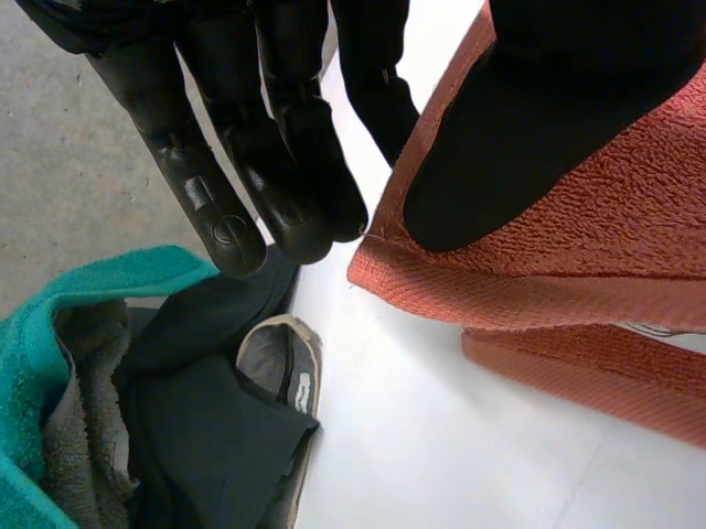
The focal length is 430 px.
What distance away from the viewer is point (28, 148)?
496mm

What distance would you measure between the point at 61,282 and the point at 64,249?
0.319 m

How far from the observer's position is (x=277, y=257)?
0.416 meters

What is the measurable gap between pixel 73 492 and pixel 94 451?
0.93 inches

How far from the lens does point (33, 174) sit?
0.505m

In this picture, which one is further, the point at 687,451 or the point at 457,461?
the point at 457,461

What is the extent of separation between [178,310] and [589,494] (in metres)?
0.298

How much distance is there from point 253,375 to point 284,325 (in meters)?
0.045

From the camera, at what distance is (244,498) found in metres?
0.275

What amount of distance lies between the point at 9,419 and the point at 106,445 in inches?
2.60

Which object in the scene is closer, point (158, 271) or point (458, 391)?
point (458, 391)

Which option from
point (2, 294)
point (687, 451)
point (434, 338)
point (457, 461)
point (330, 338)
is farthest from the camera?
point (2, 294)

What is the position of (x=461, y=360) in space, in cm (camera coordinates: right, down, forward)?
(5.5, 4.7, 22.0)

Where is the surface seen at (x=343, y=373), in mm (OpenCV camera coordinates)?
(-7, 73, 300)

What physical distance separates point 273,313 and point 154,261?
0.106m

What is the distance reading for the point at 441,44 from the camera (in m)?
0.348

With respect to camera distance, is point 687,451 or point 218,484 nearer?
point 687,451

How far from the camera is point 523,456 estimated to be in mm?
177

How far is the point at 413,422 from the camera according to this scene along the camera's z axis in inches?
9.14

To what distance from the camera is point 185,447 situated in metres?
0.288

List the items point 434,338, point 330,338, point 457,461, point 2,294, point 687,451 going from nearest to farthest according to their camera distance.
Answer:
1. point 687,451
2. point 457,461
3. point 434,338
4. point 330,338
5. point 2,294

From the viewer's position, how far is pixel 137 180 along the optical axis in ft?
1.812

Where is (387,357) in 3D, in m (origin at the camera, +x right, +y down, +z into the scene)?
(0.021, 0.055, 0.268)
